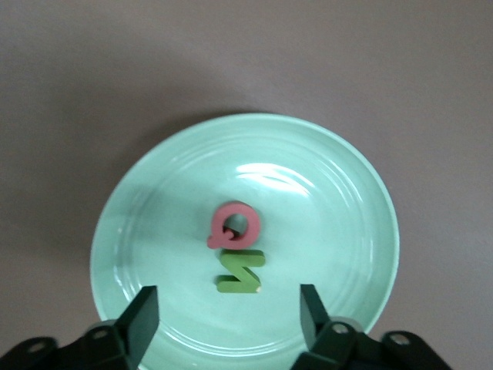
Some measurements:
With respect to the gripper tips, the lateral displacement of the green plate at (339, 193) is 7.2 cm to the right.
The remaining forward travel before the fingers are even with the green plate is 4.2 cm.
